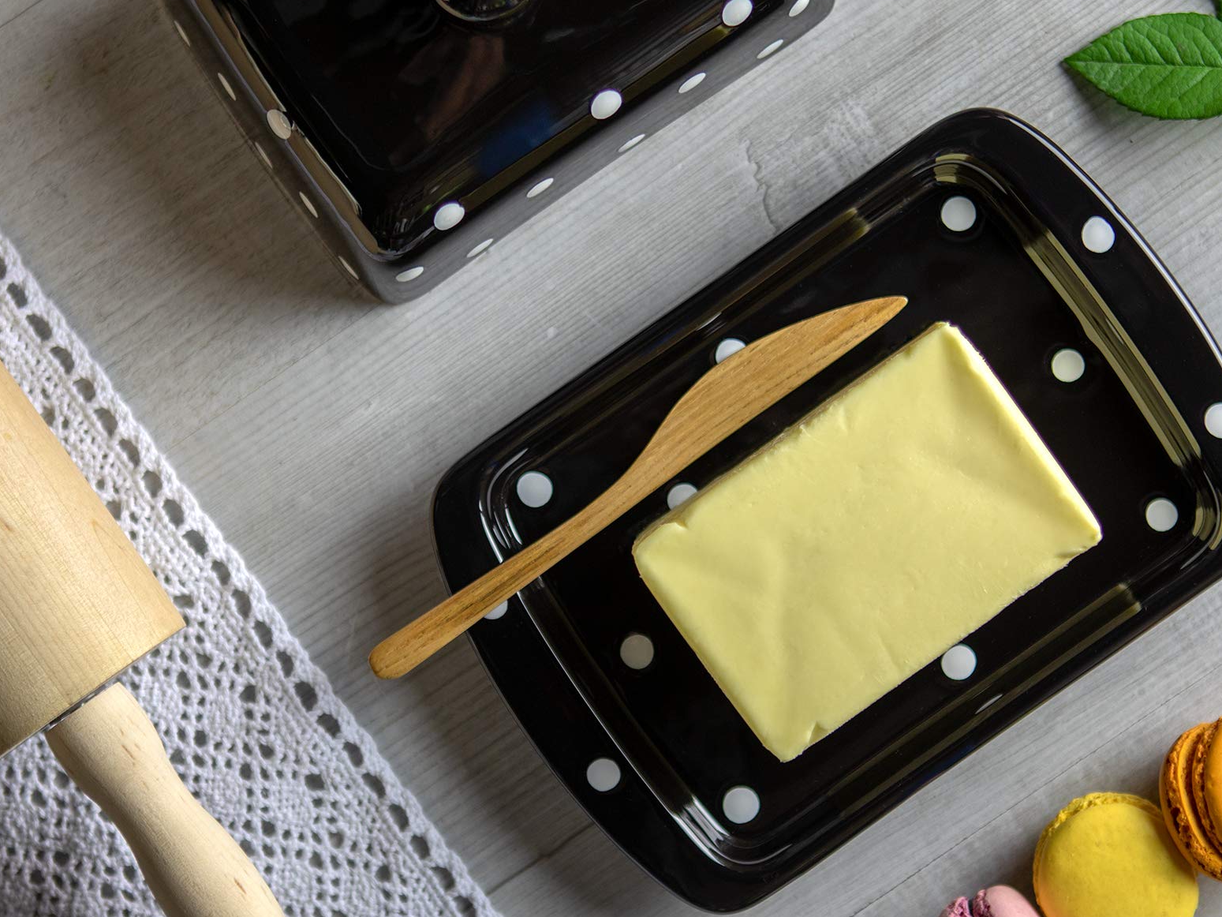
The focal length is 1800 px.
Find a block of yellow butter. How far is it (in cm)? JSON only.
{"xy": [865, 542], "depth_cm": 43.5}
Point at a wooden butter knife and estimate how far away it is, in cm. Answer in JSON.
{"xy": [652, 467], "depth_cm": 43.7}
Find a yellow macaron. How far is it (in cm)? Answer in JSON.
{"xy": [1114, 880], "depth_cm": 46.0}
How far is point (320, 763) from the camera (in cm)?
46.9
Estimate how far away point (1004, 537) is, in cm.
43.4
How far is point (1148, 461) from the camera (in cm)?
45.7
